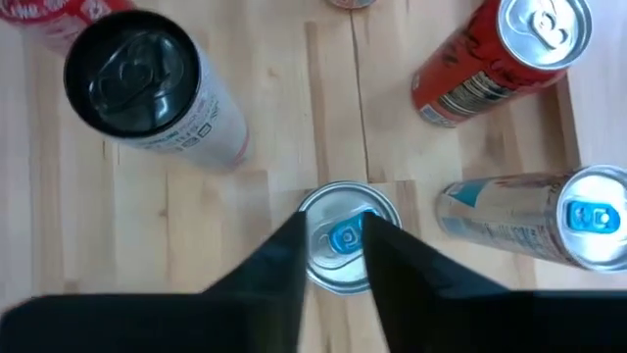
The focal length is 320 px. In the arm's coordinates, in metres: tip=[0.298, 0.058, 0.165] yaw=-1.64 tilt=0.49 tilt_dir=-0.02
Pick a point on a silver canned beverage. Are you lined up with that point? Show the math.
Silver canned beverage: pixel (336, 205)
Where the gripper would land: (336, 224)
Offset right in the picture: about 0.000 m
Offset up in the picture: about 0.009 m
Picture right, in the arm's axes = (cos(yaw), sin(yaw)) = (cos(-1.64), sin(-1.64)) = (-0.069, -0.998)
Picture up, in the arm's axes = (-sin(yaw), cos(yaw)) = (0.998, -0.069)
Move = offset right * picture right + offset up * picture up = 0.000 * (-0.069, -0.998) + 0.009 * (0.998, -0.069) = (0.009, -0.001) m
New position = tip + move = (0.298, 0.058) + (0.009, -0.001) = (0.307, 0.057) m
Length of the move = sqrt(0.009^2 + (-0.001)^2) = 0.009 m
Lined up (within 0.02 m)? 0.009 < 0.02, so yes
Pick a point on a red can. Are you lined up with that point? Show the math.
Red can: pixel (506, 55)
Where the gripper would land: (336, 224)
Offset right in the picture: about 0.094 m
Offset up in the picture: about 0.091 m
Picture right, in the arm's axes = (cos(yaw), sin(yaw)) = (cos(-1.64), sin(-1.64)) = (-0.069, -0.998)
Picture up, in the arm's axes = (-sin(yaw), cos(yaw)) = (0.998, -0.069)
Move = offset right * picture right + offset up * picture up = 0.094 * (-0.069, -0.998) + 0.091 * (0.998, -0.069) = (0.084, -0.100) m
New position = tip + move = (0.298, 0.058) + (0.084, -0.100) = (0.382, -0.042) m
Length of the move = sqrt(0.084^2 + (-0.100)^2) = 0.131 m
Lined up (within 0.02 m)? 0.131 >= 0.02, so no
